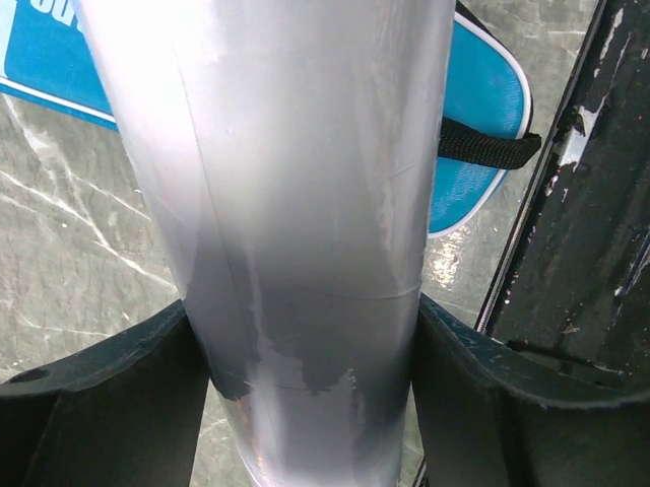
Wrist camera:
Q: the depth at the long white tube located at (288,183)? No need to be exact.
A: Its depth is about 67 millimeters.
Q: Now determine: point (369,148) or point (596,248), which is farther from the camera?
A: Point (596,248) is further.
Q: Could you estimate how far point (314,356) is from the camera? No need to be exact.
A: Around 92 millimeters.
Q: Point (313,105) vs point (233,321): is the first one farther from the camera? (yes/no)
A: No
